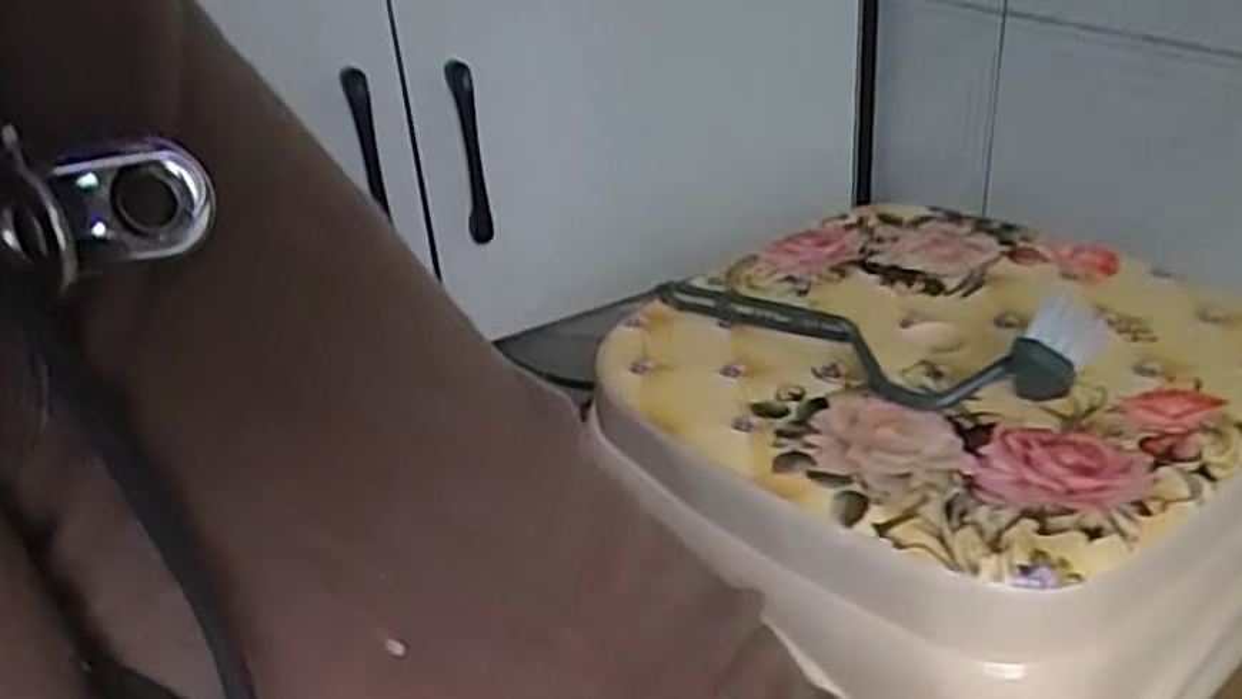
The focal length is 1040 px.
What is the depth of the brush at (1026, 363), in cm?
47.6
